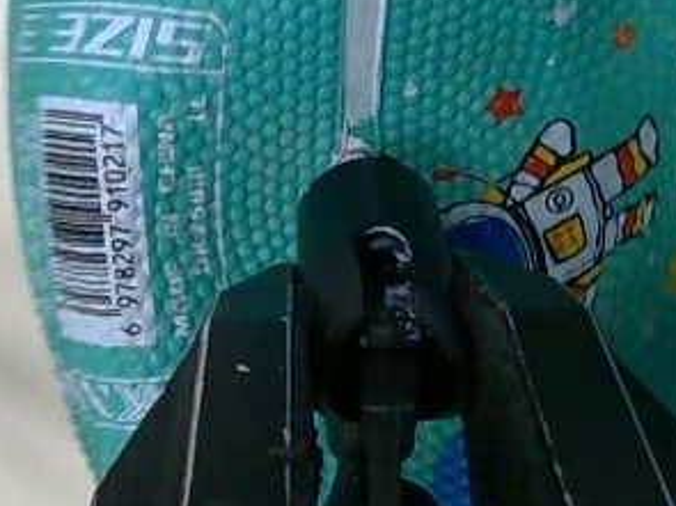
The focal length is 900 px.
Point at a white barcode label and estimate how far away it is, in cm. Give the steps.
Location: (90, 136)
Edges: (85, 102), (106, 344)
Span in the image = √((106 - 85)² + (344 - 102)²) = 243 px
True span ≈ 3.2 cm
Distance = focal length · true span / span in the image = 900 · 3.2 / 243 = 11.9 cm
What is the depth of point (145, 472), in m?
0.07
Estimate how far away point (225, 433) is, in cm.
6.9
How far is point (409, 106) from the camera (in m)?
0.11
